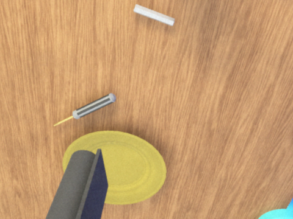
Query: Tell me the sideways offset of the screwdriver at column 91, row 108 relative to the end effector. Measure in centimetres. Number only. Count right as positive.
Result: -12.4
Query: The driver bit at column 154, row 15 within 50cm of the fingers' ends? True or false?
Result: true
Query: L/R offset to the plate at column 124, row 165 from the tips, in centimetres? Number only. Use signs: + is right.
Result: -8.8
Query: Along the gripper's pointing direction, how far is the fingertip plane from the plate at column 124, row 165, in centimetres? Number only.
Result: 28.1
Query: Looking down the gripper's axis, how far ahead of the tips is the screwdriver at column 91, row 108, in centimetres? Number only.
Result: 27.1
